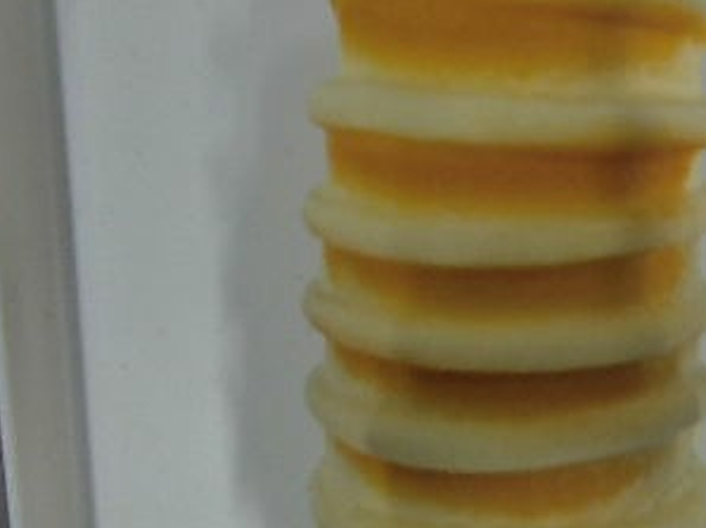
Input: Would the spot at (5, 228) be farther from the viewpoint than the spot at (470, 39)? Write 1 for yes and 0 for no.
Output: 1
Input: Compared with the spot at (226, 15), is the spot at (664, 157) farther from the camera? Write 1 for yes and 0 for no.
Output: 0
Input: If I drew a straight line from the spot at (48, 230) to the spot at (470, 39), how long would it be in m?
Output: 0.090
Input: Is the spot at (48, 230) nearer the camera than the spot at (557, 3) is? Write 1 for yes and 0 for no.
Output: 0
